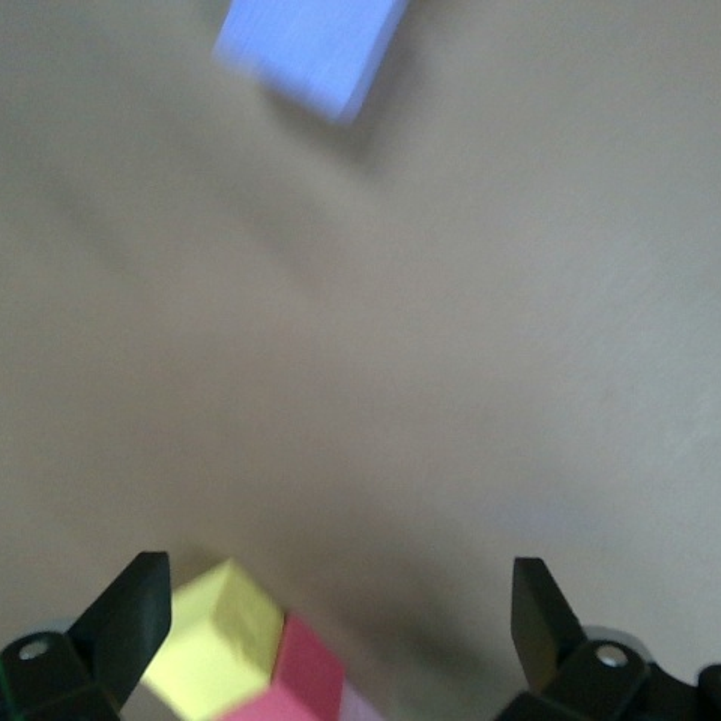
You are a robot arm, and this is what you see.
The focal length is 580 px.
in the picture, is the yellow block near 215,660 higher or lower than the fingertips Lower.
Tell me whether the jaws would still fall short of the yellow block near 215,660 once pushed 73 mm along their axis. Yes.
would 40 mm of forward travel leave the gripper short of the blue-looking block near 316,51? Yes.
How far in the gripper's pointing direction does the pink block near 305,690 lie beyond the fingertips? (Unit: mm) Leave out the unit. 191
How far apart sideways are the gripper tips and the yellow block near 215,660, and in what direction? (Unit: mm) left by 88
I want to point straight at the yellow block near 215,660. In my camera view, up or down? down
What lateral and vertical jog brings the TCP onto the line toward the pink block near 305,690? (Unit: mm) left by 37, down by 161
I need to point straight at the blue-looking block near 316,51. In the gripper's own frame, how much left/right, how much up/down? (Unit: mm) left by 15, up by 184
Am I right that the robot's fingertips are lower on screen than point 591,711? No.
